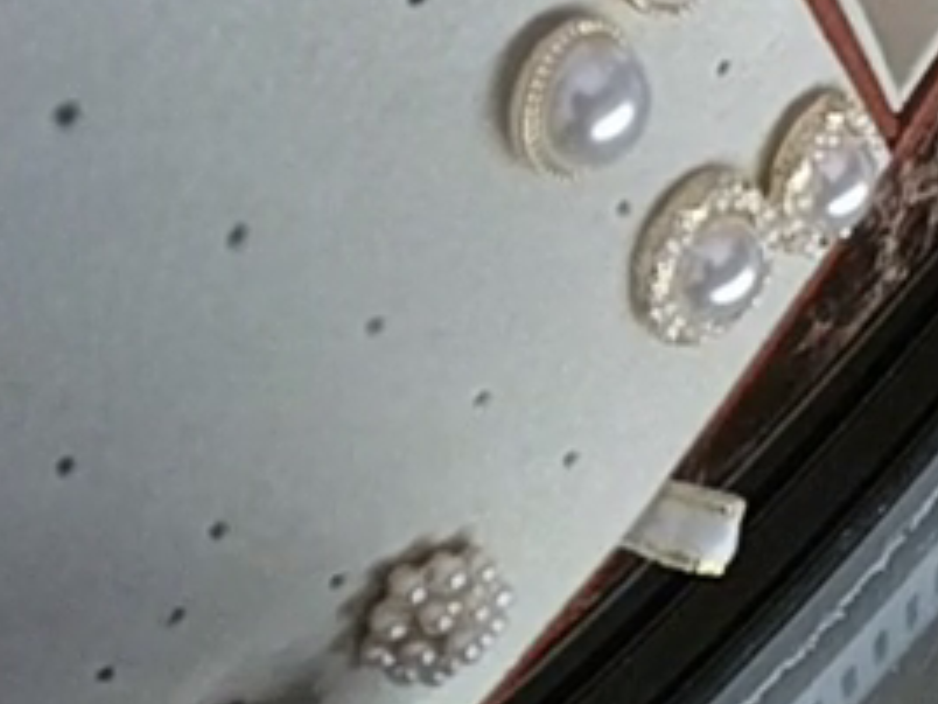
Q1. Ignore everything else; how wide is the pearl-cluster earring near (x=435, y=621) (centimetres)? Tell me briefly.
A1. A grasp on the pearl-cluster earring near (x=435, y=621) requires a jaw opening of about 1.3 cm.

